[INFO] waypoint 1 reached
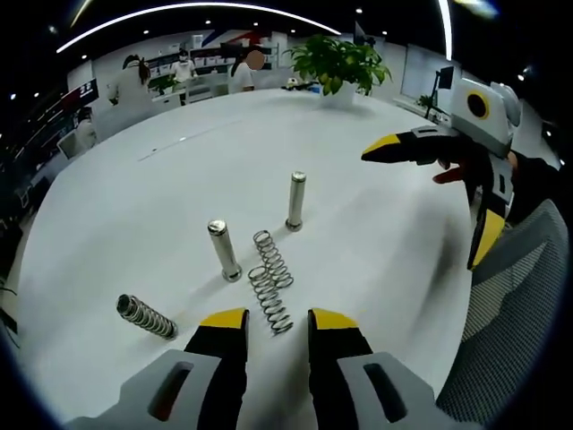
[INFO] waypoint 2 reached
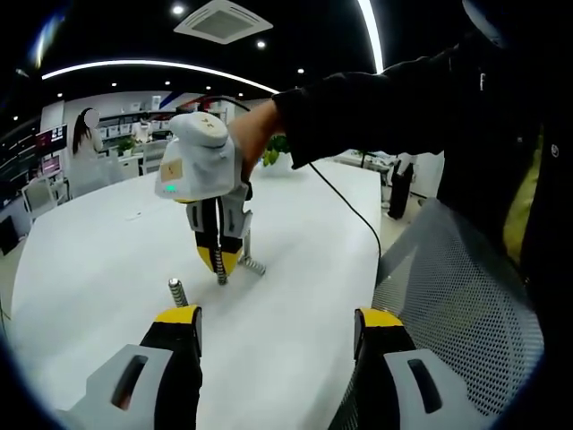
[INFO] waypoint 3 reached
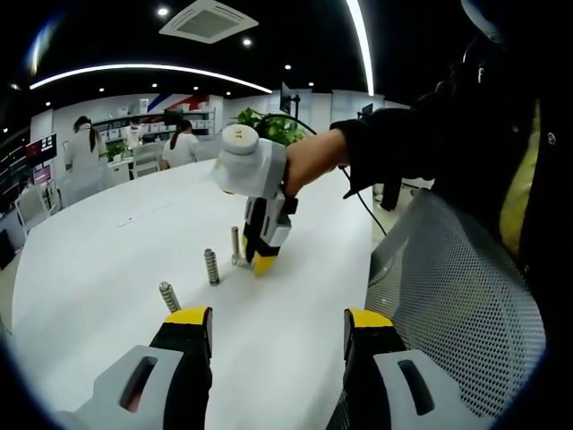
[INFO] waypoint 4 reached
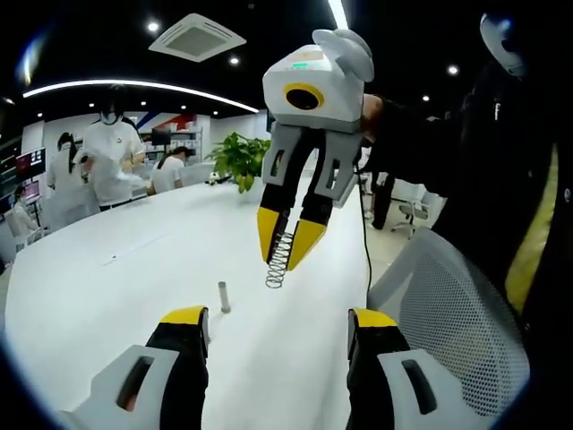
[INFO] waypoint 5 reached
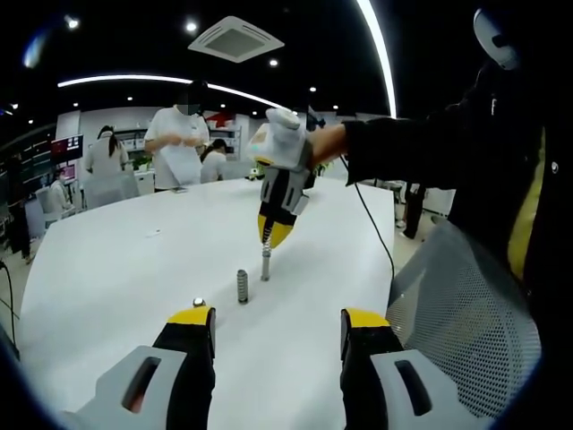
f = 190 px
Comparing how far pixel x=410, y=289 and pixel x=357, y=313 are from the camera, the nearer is pixel x=357, y=313.
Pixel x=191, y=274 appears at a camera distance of 32.0 centimetres.
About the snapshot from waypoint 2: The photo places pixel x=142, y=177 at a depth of 83.3 centimetres.
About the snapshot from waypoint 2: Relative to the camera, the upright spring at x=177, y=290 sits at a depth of 17.7 centimetres.
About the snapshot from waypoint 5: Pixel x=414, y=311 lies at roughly 22.0 centimetres from the camera.
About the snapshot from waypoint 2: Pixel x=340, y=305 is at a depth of 24.0 centimetres.
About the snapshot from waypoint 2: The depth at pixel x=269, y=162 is 84.2 centimetres.
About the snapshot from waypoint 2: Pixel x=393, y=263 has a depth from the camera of 30.9 centimetres.
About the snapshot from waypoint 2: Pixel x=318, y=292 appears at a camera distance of 26.3 centimetres.
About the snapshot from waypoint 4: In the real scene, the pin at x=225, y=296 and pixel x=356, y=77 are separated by 30.5 centimetres, point to point.
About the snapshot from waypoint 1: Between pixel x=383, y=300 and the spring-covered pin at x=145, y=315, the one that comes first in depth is the spring-covered pin at x=145, y=315.
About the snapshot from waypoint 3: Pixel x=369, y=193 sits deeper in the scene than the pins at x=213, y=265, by 49.4 centimetres.
